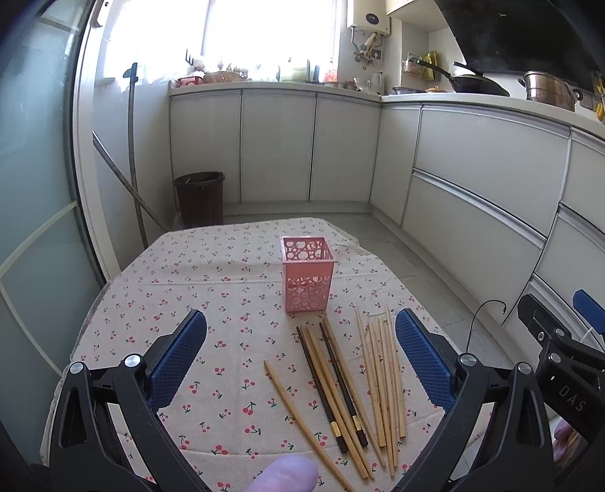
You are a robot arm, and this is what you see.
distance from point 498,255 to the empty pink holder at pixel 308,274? Approximately 67.2 centimeters
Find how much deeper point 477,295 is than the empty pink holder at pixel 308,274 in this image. Approximately 32.5 centimeters
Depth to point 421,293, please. Approximately 82.5 centimeters
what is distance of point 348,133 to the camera Approximately 121.7 centimeters
